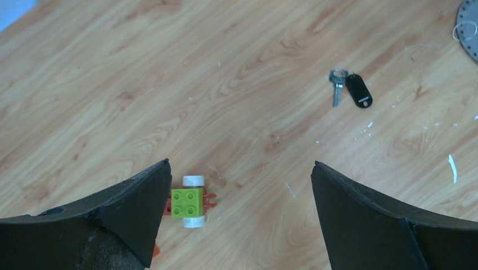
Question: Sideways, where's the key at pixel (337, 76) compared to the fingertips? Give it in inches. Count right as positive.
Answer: 5.0

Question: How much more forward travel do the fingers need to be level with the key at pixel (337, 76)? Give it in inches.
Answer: 7.4

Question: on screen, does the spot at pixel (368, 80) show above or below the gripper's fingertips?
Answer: above

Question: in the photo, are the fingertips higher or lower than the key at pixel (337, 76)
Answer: lower

